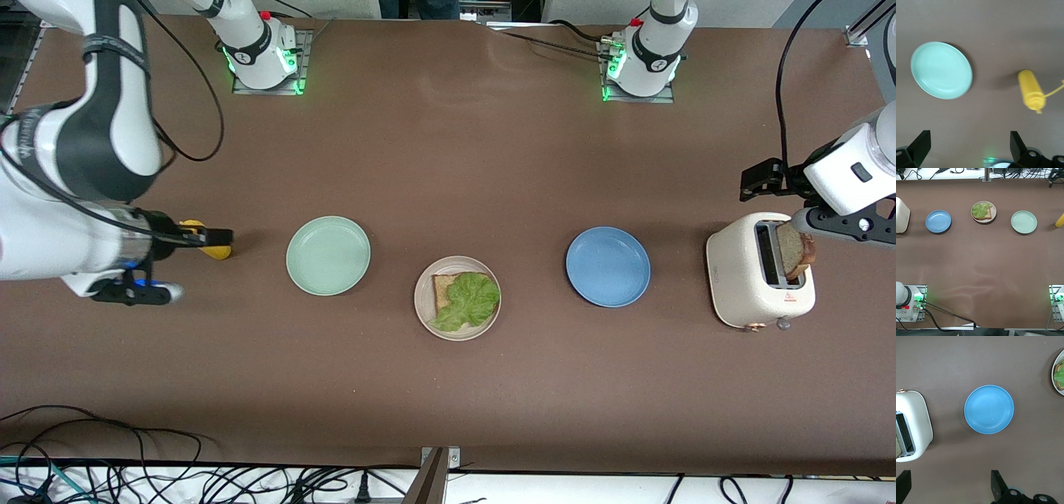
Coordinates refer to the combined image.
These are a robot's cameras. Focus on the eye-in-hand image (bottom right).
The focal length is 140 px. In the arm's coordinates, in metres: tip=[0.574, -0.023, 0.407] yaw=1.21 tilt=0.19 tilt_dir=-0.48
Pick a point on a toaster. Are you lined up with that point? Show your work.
Toaster: at (917, 416)
Where the gripper would land: (959, 408)
Offset right in the image ≈ -0.133 m
Offset up in the image ≈ 0.004 m
Image right, in the arm's axes = (cos(yaw), sin(yaw)) = (cos(1.21), sin(1.21)) = (0.353, 0.936)
Image up, in the arm's axes = (-sin(yaw), cos(yaw)) = (-0.936, 0.353)
Move = offset right * image right + offset up * image up = -0.133 * (0.353, 0.936) + 0.004 * (-0.936, 0.353) = (-0.051, -0.123) m
Target = tip + move = (0.574, -0.023) + (-0.051, -0.123) = (0.523, -0.146) m
Distance to move = sqrt((-0.051)^2 + (-0.123)^2) = 0.133 m
Lined up (within 0.02 m)? 0.133 >= 0.02, so no
